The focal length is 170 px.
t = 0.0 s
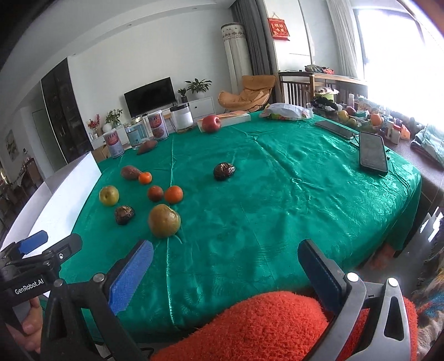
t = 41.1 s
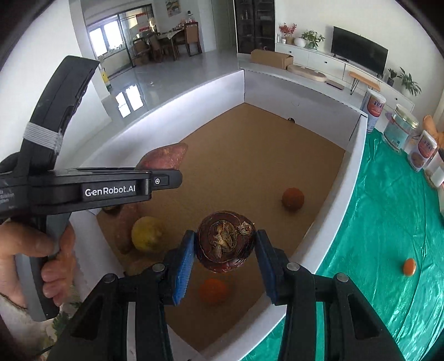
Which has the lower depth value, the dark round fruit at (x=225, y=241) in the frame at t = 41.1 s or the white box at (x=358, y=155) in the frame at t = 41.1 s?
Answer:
The dark round fruit, I think.
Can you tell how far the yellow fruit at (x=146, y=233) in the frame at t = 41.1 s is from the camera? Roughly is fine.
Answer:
It's roughly 18 centimeters from the lens.
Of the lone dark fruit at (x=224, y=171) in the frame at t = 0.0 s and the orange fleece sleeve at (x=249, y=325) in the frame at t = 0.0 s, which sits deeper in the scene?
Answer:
The lone dark fruit.
